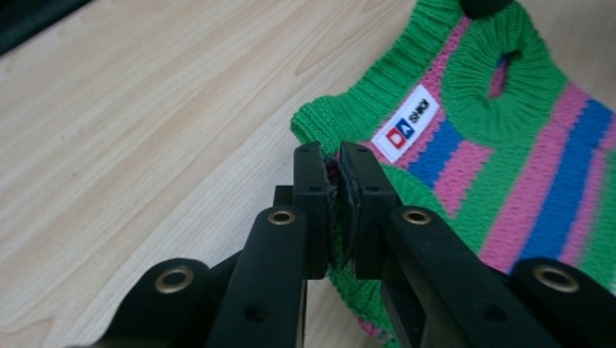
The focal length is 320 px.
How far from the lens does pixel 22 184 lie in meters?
0.168

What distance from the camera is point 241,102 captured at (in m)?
0.188

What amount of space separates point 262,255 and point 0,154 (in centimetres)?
20.5

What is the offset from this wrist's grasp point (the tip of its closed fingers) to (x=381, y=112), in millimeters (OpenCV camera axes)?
(24, -36, 31)

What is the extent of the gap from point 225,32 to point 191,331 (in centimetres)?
21.2

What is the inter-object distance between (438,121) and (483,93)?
3.0cm

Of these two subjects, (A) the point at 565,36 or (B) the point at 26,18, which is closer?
(A) the point at 565,36

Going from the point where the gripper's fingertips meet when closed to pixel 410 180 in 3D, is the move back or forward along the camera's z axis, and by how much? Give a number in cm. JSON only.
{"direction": "forward", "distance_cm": 1.9}

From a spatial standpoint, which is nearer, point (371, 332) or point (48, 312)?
point (371, 332)

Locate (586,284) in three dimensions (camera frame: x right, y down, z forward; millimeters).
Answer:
(50, 20, 56)

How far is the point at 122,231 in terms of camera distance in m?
0.153

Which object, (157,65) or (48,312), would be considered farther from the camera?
(157,65)

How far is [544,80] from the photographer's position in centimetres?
16.5

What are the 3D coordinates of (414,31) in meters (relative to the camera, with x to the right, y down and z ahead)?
(0.048, -0.065, 0.141)

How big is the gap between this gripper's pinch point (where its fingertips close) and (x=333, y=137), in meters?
0.022

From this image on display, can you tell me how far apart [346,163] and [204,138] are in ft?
0.354

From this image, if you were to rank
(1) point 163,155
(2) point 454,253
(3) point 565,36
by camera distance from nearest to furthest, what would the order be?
1. (2) point 454,253
2. (1) point 163,155
3. (3) point 565,36

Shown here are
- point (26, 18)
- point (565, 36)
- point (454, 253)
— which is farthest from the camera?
point (26, 18)

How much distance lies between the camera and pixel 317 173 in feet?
0.290

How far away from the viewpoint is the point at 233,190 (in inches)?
6.29

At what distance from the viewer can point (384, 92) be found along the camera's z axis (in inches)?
5.85

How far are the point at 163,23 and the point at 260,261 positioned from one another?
229mm

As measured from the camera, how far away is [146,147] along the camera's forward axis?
0.576 feet

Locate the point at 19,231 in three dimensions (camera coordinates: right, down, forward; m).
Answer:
(-0.143, 0.028, 0.155)

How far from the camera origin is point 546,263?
0.061 metres

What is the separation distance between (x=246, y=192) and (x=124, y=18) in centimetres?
17.9

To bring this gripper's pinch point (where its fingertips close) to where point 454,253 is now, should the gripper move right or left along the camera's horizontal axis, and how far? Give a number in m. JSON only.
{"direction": "right", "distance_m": 0.019}
